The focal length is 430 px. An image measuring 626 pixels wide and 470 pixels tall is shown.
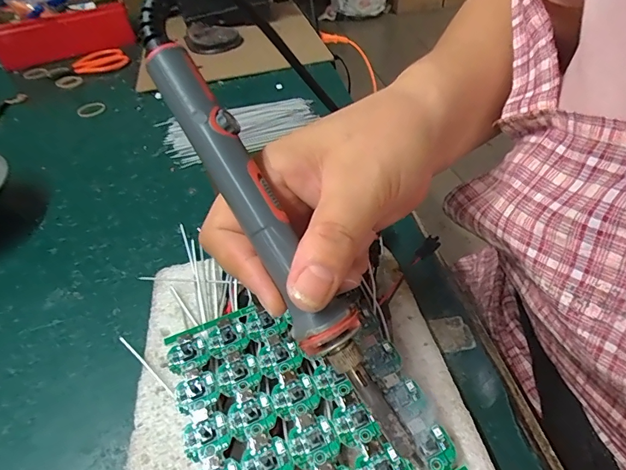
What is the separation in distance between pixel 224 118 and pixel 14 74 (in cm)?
64.0

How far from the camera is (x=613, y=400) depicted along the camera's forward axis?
8.27 inches

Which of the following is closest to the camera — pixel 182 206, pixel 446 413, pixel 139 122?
pixel 446 413

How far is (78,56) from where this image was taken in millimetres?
640

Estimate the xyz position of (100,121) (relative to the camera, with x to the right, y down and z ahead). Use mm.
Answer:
(-254, -136, 508)

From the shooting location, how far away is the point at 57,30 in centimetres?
63.9

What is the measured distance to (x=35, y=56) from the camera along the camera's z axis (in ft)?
2.171

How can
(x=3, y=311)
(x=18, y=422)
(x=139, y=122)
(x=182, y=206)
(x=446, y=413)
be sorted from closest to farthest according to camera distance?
(x=446, y=413) → (x=18, y=422) → (x=3, y=311) → (x=182, y=206) → (x=139, y=122)

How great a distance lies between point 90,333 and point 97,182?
18.1cm

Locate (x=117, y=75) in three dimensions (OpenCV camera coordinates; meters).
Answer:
(-0.281, -0.230, 0.614)

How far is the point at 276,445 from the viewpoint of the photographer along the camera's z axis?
187mm

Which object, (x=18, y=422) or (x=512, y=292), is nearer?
(x=18, y=422)

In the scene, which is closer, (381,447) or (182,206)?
(381,447)

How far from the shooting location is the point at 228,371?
0.697ft

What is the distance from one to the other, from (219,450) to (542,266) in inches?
6.67

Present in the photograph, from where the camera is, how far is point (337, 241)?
158 mm

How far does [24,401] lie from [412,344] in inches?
8.66

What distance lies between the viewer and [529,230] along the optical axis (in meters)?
0.203

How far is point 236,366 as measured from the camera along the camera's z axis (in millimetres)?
214

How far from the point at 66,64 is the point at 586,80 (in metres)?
0.685

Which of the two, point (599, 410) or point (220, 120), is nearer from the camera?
point (220, 120)

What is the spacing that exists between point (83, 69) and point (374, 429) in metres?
0.654

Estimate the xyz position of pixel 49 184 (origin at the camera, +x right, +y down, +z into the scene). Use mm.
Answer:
(-245, -47, 396)
